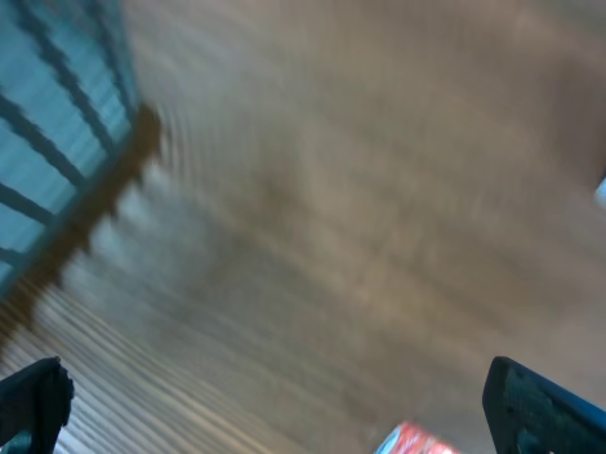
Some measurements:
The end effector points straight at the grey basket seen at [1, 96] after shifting 12.9 cm to the left and 4.4 cm up.
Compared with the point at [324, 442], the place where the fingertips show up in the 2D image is higher.
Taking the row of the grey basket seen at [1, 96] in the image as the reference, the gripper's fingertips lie below it.
